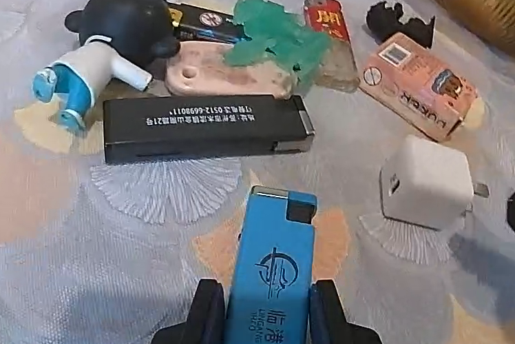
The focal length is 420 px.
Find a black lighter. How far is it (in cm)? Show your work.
Pixel: (200, 131)
Edge pixels: (206, 95), (210, 158)
Apparent span = √((210 − 206)² + (158 − 95)²) = 63 px
Real span ≈ 2.4 cm
Distance = focal length × real span ÷ apparent span = 420 × 2.4 ÷ 63 = 16.0 cm
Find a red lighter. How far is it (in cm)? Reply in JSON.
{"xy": [327, 21], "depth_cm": 22.2}
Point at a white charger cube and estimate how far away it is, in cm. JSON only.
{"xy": [423, 189], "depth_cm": 15.1}
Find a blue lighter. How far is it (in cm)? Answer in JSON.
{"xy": [275, 248], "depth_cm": 13.1}
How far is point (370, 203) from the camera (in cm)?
16.8
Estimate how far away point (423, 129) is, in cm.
20.0
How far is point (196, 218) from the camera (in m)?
0.144
